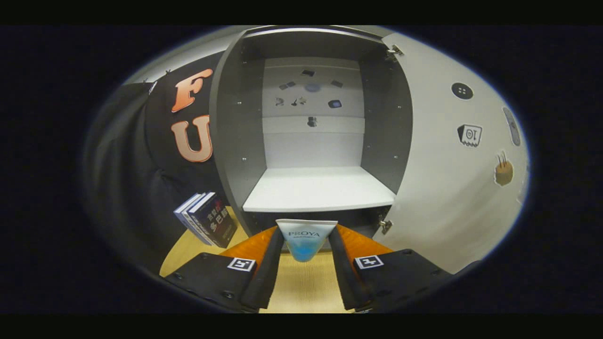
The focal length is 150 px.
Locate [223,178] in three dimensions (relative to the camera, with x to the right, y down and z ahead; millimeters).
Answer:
(-153, 5, 262)

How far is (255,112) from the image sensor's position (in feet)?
1.403

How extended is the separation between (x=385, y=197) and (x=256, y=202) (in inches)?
12.37

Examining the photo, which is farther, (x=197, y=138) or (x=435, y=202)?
(x=197, y=138)

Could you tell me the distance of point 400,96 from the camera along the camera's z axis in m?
0.261

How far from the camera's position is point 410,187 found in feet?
0.880

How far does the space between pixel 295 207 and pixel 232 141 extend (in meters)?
0.208

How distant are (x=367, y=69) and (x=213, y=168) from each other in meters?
0.899

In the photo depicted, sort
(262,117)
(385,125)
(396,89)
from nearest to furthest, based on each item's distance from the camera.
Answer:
(396,89) → (385,125) → (262,117)

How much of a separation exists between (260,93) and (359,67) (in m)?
0.403

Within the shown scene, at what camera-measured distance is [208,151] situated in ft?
2.334

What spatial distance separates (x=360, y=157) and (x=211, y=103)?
0.548 metres

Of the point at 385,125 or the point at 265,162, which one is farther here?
the point at 265,162

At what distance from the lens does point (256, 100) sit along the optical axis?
421 millimetres

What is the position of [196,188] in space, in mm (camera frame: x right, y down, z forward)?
(-685, 90, 799)

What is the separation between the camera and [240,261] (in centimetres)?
7.3

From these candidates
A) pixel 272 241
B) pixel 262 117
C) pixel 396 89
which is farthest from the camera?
pixel 262 117

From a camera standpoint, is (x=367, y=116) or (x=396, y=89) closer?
(x=396, y=89)

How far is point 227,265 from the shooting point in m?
0.065

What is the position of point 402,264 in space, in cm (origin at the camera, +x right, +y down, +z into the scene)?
(5.6, 5.9, 6.0)

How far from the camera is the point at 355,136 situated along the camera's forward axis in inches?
21.74

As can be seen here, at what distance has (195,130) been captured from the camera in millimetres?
653

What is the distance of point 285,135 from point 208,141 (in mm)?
460
